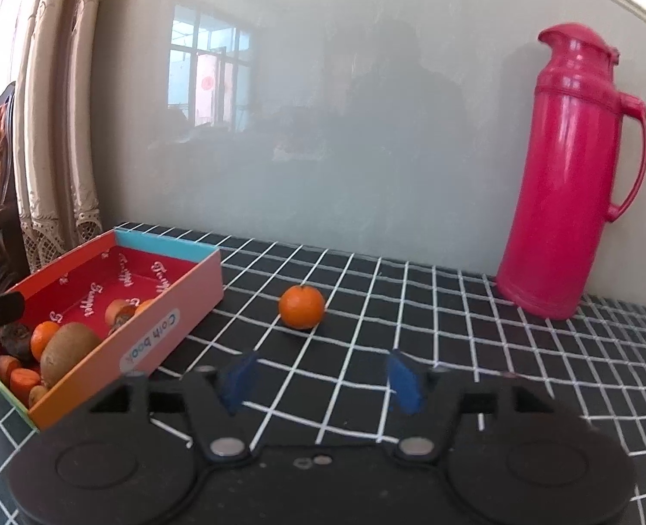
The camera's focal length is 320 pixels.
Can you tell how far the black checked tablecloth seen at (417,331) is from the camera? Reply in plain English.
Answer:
Close to 0.310 m.
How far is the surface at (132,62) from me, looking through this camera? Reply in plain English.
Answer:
Maybe 0.463 m.
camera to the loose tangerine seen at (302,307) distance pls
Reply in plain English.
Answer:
Its depth is about 0.286 m.
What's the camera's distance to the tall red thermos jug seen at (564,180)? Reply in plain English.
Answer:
Its depth is about 0.289 m.
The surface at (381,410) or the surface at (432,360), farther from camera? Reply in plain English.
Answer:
The surface at (432,360) is the more distant one.
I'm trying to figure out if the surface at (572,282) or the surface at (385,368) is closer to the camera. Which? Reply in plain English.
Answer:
The nearer one is the surface at (385,368).
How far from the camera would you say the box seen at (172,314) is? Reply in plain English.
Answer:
0.245 m or so.
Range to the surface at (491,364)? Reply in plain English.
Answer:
Maybe 0.263 m.
